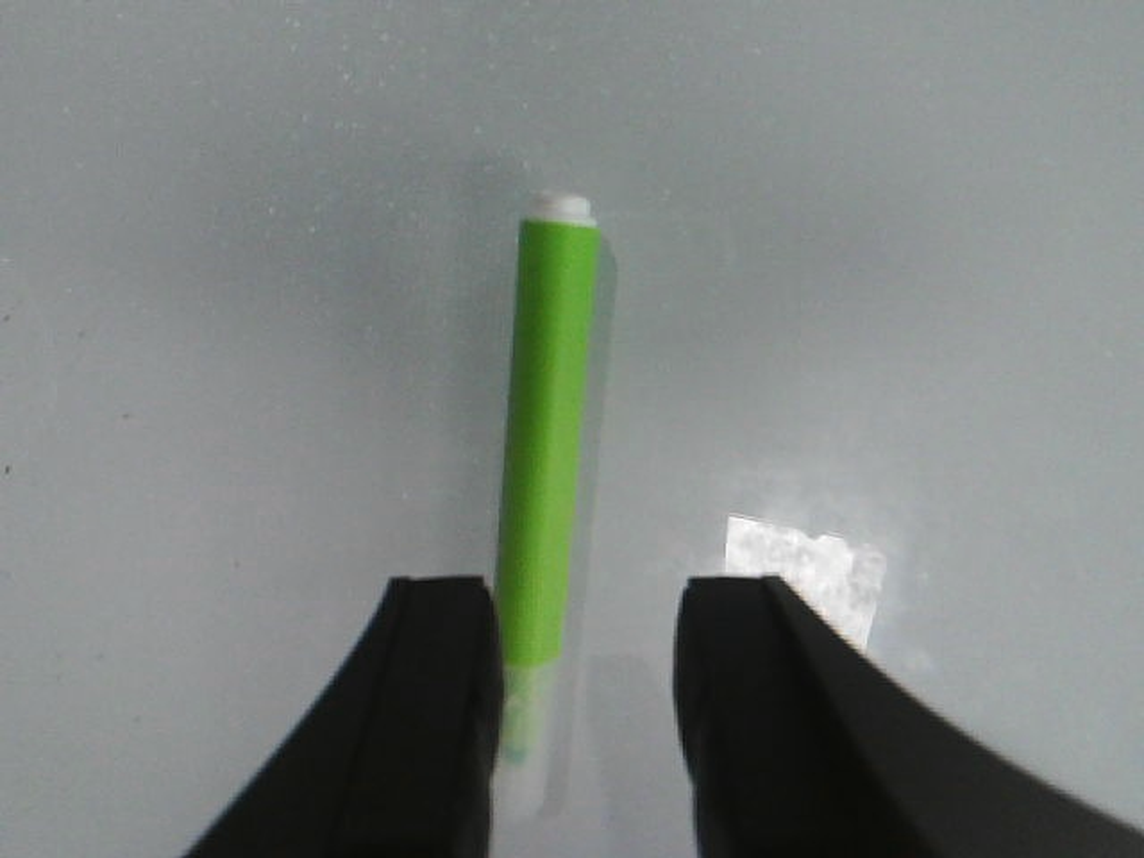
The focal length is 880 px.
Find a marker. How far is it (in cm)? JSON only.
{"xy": [558, 251], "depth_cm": 17.0}
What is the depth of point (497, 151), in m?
0.183
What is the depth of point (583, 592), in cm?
19.7
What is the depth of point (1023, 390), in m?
0.180
